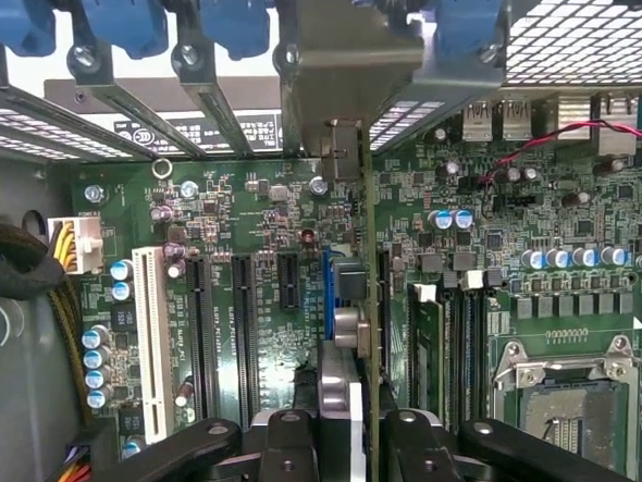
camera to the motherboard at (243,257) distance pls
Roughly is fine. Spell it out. Nineteen centimetres
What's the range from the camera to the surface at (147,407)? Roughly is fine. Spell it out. Eighteen centimetres
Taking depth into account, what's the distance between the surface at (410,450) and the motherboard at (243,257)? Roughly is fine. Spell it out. Twelve centimetres
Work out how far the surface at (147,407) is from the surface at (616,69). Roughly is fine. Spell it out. Twenty-two centimetres
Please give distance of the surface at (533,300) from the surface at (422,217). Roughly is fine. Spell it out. Seven centimetres
